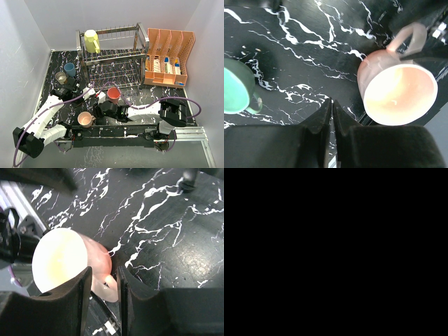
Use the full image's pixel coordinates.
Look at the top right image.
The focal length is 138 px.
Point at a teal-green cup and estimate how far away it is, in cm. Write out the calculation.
Location: (234, 91)
Endpoints: (243, 63), (243, 110)
Apparent size = 110 - 63 = 47 px
True size ~ 8.1 cm
Distance = focal length * true size / apparent size = 138 * 8.1 / 47 = 23.8 cm
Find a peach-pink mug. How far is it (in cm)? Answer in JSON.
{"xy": [399, 94], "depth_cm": 22.3}
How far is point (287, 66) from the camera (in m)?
0.24
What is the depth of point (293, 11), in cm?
20.5
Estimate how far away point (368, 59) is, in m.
0.21
